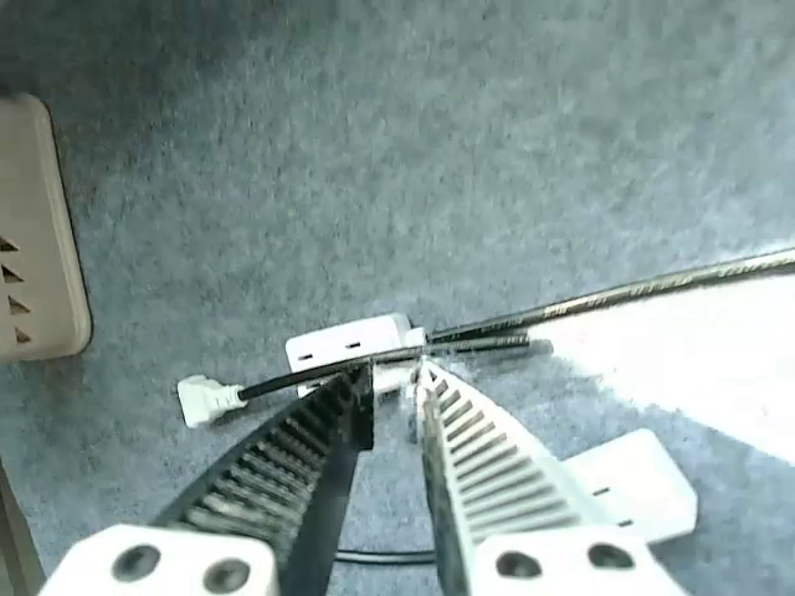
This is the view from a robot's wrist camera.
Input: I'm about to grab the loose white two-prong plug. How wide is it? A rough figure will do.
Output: 0.02 m
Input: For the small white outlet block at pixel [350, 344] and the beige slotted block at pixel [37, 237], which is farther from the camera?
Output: The beige slotted block
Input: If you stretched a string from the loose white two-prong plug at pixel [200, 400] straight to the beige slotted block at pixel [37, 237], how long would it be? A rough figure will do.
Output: 0.12 m
